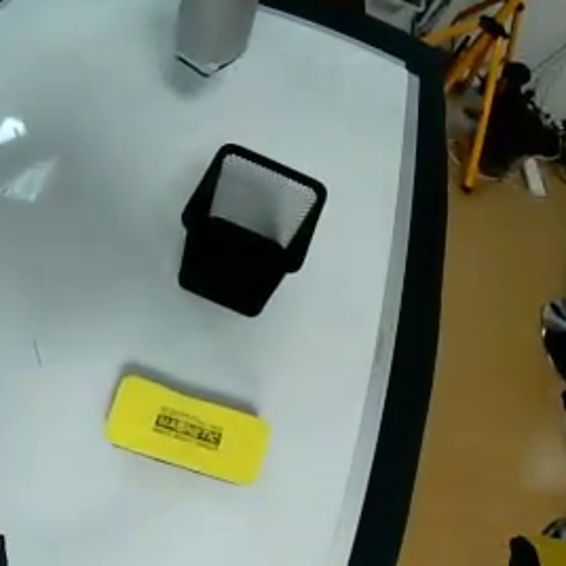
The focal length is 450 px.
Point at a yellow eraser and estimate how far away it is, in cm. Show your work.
Pixel: (201, 436)
Edge pixels: (113, 406), (263, 456)
Size in the image = √((263 - 113)² + (456 - 406)²) = 158 px
Physical size ≈ 10.8 cm
Depth = focal length × physical size / size in the image = 450 × 10.8 / 158 = 30.8 cm
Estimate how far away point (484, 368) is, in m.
1.366
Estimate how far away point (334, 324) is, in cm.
37.3
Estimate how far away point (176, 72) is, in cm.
41.3
